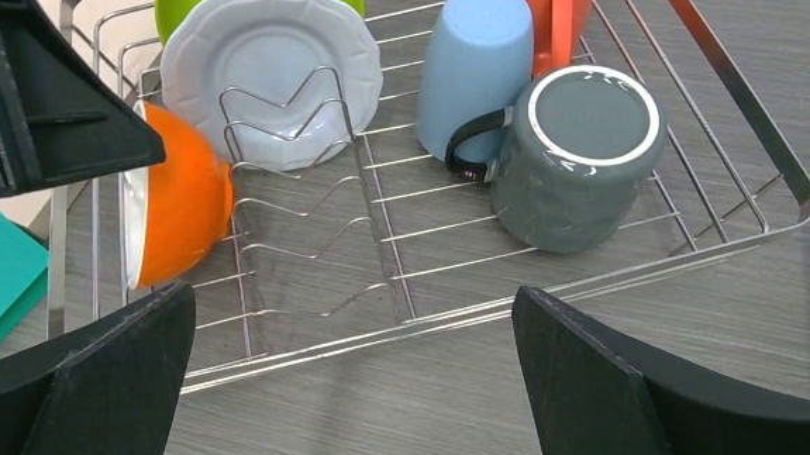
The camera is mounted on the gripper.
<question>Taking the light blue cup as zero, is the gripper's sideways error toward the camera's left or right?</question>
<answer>Left.</answer>
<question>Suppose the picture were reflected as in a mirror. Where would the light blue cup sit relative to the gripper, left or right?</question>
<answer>Left.</answer>
